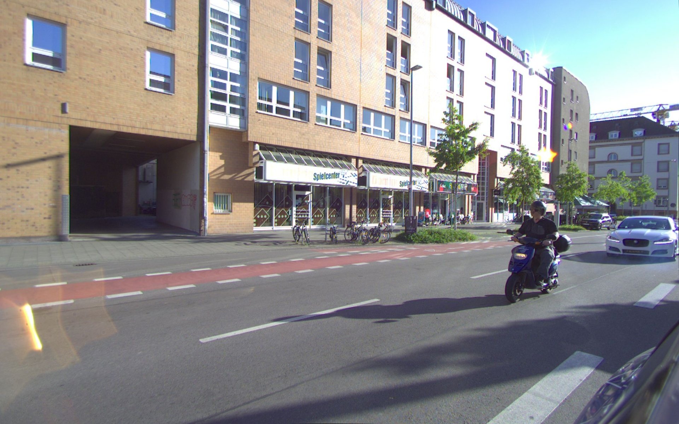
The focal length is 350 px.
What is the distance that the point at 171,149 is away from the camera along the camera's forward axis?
2030cm

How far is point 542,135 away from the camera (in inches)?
1724

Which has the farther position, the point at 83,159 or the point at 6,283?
the point at 83,159

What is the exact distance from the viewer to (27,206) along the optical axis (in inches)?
499

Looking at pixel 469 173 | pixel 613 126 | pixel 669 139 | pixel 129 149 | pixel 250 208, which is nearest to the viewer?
pixel 250 208

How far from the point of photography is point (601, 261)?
1066 cm

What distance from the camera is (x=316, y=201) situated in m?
22.3

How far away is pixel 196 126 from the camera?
1649 centimetres

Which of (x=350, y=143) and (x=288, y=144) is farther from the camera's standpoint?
(x=350, y=143)

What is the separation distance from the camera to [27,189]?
41.6 ft

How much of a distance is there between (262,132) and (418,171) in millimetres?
13629

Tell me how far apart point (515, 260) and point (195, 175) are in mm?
15195

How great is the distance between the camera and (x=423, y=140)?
28.4 meters

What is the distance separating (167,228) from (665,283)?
61.9ft

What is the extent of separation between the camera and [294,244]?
48.4 ft

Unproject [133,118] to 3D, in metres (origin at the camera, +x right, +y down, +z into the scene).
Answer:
(-8.48, -3.62, 14.79)

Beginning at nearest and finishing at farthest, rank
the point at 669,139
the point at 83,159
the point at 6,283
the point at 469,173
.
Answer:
the point at 6,283 < the point at 83,159 < the point at 469,173 < the point at 669,139

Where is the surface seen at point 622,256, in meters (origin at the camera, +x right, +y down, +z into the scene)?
(9.77, 1.59, 11.91)

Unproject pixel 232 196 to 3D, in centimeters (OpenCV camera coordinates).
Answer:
(-535, -58, 1839)

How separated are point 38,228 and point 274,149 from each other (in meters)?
11.1

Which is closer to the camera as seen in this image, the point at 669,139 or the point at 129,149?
the point at 129,149

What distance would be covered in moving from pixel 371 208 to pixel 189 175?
12.7 metres

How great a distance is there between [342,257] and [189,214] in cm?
1022
